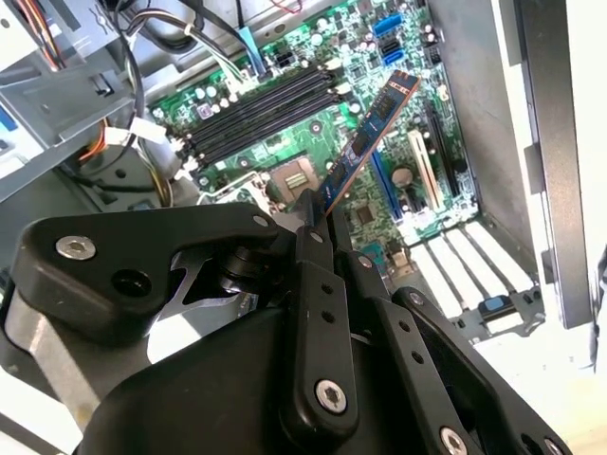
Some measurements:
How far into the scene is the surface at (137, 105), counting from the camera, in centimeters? 29.8
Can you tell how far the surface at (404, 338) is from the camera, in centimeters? 8.7
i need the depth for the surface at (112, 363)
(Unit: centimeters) 6.8
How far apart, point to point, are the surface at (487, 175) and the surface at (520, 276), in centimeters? 9.4
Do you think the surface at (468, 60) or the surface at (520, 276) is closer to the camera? surface at (468, 60)
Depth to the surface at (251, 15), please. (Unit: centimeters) 30.1
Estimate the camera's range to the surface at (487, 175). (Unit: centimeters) 34.1
